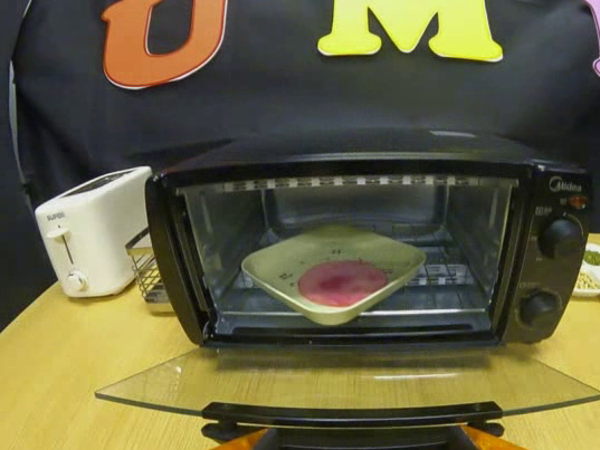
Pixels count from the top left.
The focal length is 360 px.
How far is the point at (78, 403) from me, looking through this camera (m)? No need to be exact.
0.25 meters
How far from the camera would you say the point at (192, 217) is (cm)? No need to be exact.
28 centimeters
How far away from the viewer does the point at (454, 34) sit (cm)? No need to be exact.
51 centimeters
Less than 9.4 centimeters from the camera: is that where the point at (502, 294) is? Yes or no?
no
